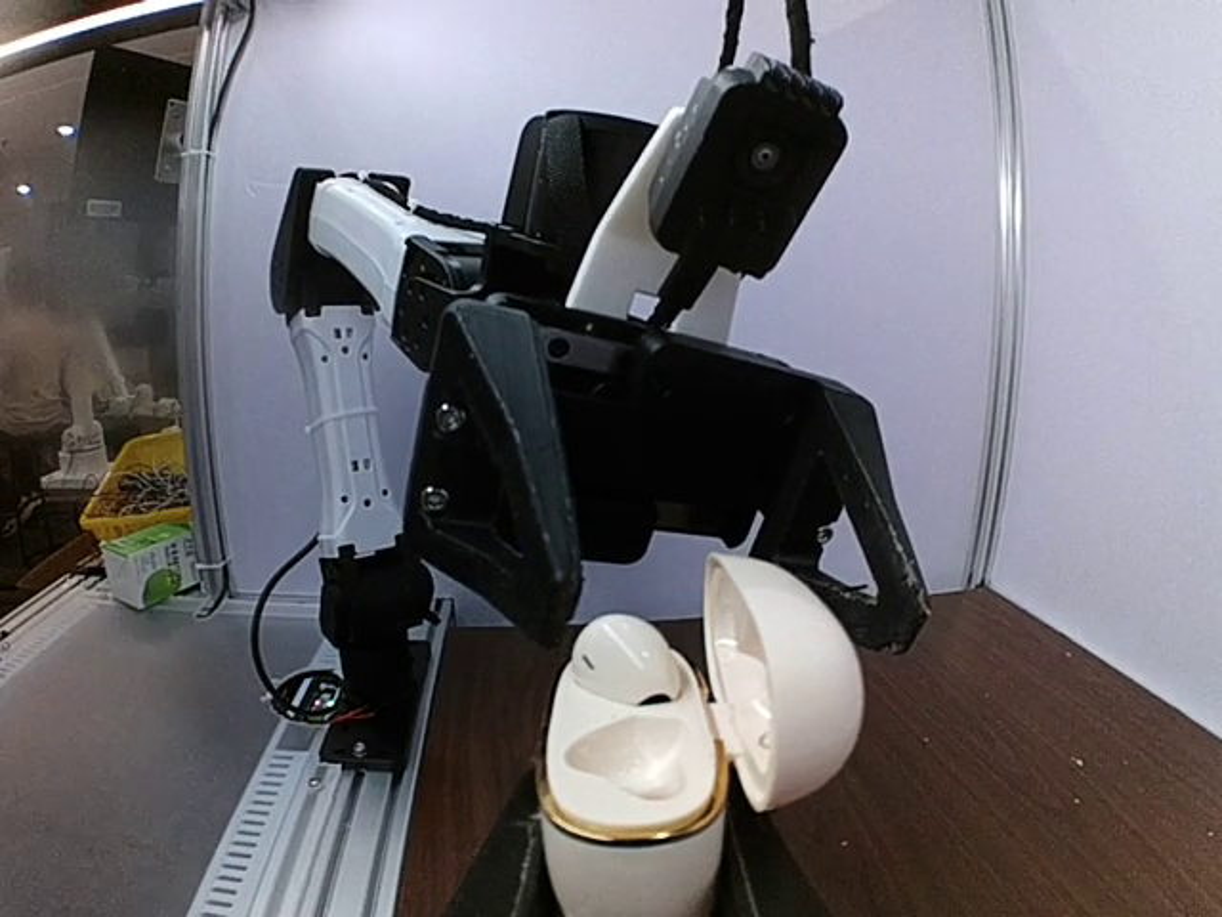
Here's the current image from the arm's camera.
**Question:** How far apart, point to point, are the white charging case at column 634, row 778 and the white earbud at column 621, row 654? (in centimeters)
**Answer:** 2.1

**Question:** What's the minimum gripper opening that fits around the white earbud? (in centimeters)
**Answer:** 1.4

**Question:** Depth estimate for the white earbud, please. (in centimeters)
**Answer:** 8.5

